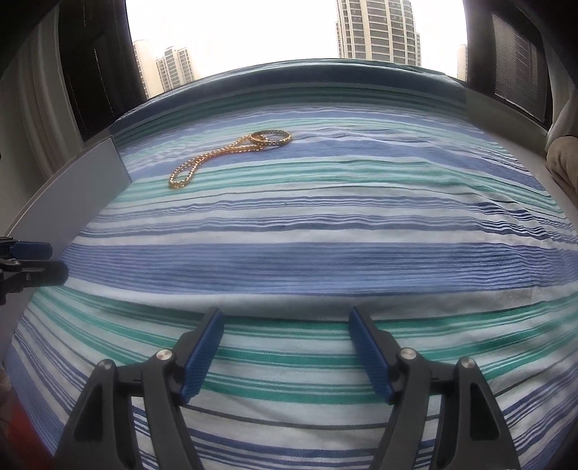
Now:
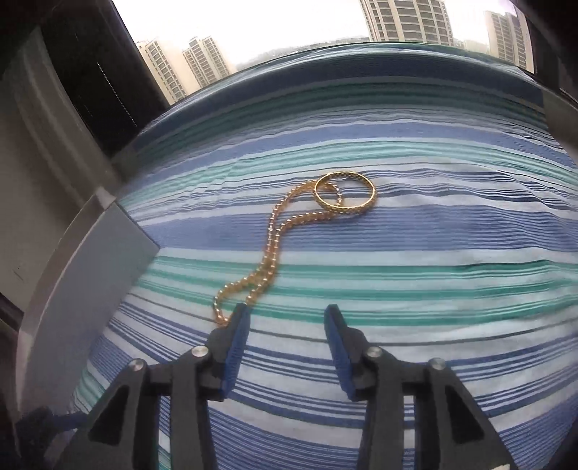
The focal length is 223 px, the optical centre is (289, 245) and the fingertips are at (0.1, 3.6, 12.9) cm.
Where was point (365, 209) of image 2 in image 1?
[282, 143]
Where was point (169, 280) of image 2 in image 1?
[139, 193]
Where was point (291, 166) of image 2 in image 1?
[238, 132]
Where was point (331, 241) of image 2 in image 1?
[256, 157]
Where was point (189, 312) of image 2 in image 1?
[153, 202]
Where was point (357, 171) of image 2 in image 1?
[282, 131]
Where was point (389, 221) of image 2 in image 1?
[296, 147]
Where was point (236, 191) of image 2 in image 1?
[196, 147]
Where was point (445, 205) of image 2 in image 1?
[339, 140]
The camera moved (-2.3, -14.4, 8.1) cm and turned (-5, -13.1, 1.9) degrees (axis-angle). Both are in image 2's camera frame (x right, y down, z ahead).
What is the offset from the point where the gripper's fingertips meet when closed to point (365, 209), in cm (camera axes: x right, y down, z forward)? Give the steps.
In image 1: (282, 143)
Lens distortion: too large to triangulate
Depth ≈ 20.9 cm
Right of the camera ≈ 7.6 cm
Down from the camera ≈ -3.6 cm
From the fingertips = (right, down, depth) - fingertips = (7.6, -3.6, 20.9) - (0.1, 3.6, 12.9) = (7.5, -7.2, 8.0) cm
Is that point where the fingertips would close? no
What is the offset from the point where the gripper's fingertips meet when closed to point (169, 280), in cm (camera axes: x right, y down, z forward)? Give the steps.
In image 1: (139, 193)
Lens distortion: too large to triangulate
Depth ≈ 24.2 cm
Right of the camera ≈ -14.6 cm
Down from the camera ≈ 4.2 cm
From the fingertips = (right, down, depth) - fingertips = (-14.6, 4.2, 24.2) - (0.1, 3.6, 12.9) = (-14.7, 0.6, 11.3) cm
Is that point where the fingertips would close? no
